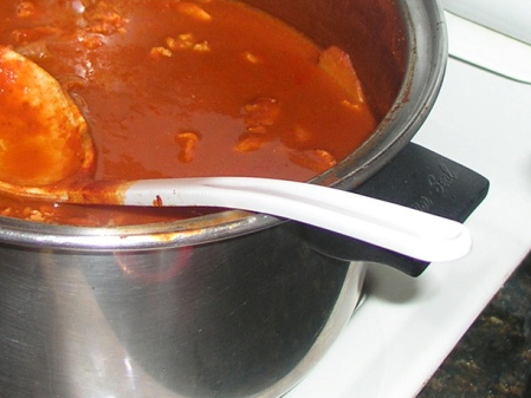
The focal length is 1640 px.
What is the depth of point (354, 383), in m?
0.680
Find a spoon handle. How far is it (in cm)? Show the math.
Pixel: (313, 213)
Edge pixels: (122, 183), (468, 237)
Apparent size = sqrt((468 - 122)^2 + (237 - 183)^2) = 350 px
Physical size: about 11.9 cm
Depth = focal length * physical size / apparent size = 1640 * 11.9 / 350 = 55.8 cm
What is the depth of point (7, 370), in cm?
59.2
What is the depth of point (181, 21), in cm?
79.9
